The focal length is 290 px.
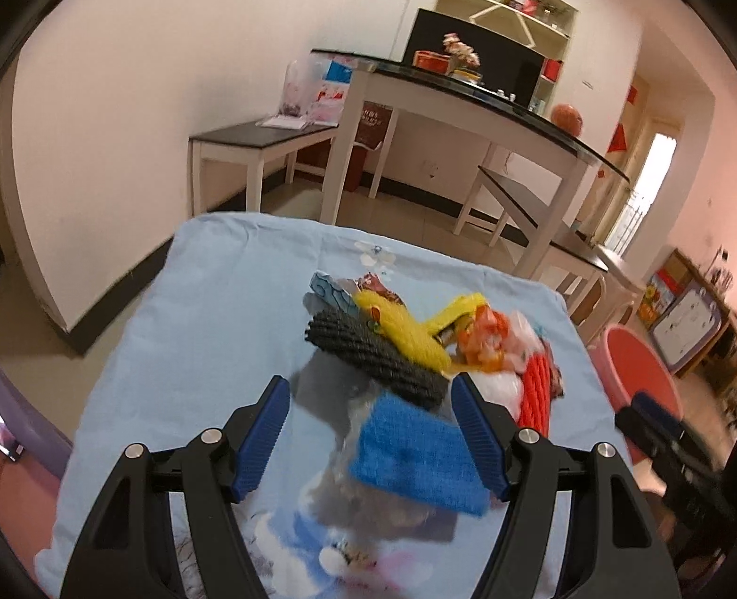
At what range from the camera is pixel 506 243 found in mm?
1830

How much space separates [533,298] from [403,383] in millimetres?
291

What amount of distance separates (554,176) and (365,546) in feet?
6.983

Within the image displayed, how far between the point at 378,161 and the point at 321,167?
0.353 meters

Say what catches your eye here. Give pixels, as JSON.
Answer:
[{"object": "pink bucket", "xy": [638, 364]}]

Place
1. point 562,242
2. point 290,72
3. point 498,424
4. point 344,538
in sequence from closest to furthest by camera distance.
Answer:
point 498,424 < point 344,538 < point 562,242 < point 290,72

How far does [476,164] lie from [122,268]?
6.406ft

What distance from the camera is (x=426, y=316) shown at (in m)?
0.297

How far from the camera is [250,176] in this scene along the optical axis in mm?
814

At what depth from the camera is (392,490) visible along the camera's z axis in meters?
0.120

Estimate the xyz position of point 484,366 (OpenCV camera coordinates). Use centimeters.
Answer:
(9.7, 5.6, 22.3)

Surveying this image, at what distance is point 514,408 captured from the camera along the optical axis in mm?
174

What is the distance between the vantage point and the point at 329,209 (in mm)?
785

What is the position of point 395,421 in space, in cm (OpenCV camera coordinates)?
(1.5, 6.5, 14.4)

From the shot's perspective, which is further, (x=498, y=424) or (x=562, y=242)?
(x=562, y=242)

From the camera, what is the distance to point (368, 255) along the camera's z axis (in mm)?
333

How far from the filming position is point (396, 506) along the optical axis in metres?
0.129

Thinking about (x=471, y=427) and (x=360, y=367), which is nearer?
(x=471, y=427)
